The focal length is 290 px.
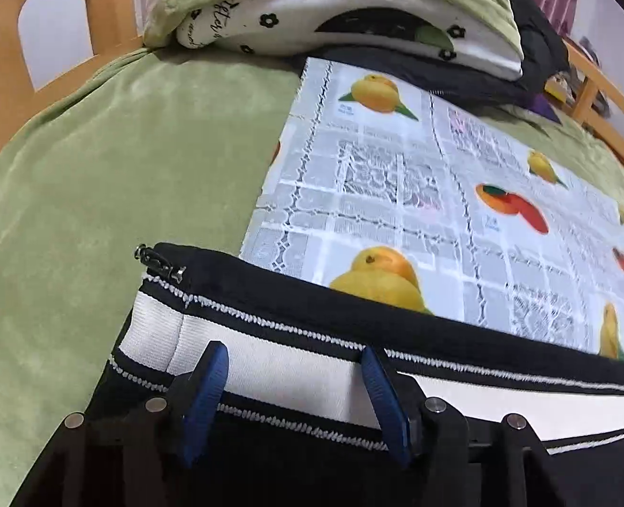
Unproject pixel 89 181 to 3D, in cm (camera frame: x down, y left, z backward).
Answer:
(-6.2, 17.8, -18.2)

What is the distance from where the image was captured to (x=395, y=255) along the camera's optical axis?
0.163 metres

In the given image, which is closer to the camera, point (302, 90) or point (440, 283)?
point (440, 283)

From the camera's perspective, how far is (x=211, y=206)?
17.5 cm

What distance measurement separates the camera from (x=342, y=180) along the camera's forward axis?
0.196 meters

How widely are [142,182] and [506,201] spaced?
297 millimetres

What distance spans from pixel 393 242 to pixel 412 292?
33mm

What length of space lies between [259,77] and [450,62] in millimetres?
258

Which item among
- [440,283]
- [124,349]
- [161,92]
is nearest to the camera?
[124,349]

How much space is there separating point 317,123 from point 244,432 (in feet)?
0.766

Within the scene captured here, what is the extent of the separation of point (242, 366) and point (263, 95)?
0.283m

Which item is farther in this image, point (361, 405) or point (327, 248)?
point (327, 248)

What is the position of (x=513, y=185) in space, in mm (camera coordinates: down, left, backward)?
(-72, -205, -241)

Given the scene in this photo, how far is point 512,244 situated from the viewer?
18.4cm

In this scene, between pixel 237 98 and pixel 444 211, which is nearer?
pixel 444 211

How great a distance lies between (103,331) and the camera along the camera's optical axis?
0.117 m

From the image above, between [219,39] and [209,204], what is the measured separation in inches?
13.61

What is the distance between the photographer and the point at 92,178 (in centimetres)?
18.5

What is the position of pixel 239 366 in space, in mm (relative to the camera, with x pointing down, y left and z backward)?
(44, 28, -106)

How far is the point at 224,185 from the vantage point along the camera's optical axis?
18.8cm

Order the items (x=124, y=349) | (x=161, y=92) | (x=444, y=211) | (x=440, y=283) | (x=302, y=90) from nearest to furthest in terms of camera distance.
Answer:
1. (x=124, y=349)
2. (x=440, y=283)
3. (x=444, y=211)
4. (x=302, y=90)
5. (x=161, y=92)

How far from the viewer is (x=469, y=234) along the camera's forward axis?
0.183 m

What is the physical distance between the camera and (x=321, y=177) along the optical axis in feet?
0.640
